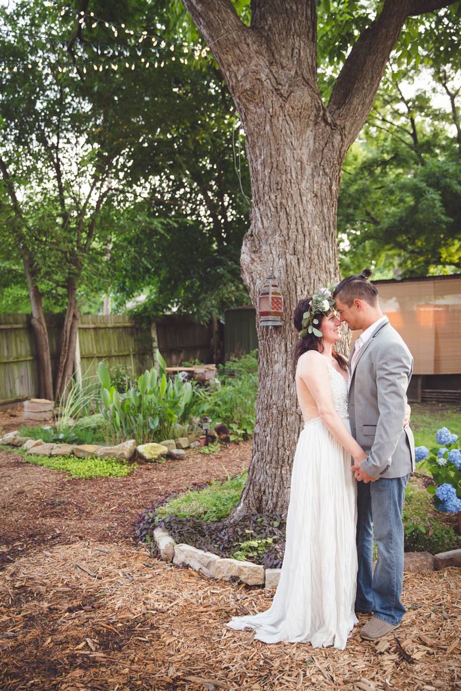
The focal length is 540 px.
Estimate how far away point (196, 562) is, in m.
3.703
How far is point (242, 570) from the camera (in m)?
3.482
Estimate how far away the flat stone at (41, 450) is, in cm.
709.4
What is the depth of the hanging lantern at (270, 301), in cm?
390.2
